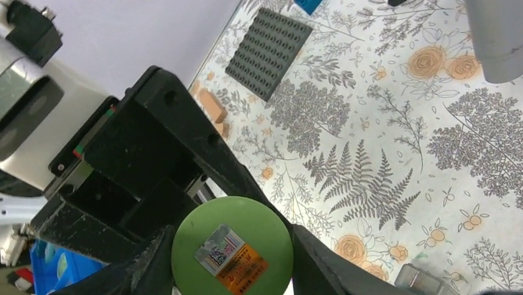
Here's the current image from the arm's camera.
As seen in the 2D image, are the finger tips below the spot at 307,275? no
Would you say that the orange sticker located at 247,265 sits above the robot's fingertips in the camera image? no
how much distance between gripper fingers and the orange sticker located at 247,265 2.5cm
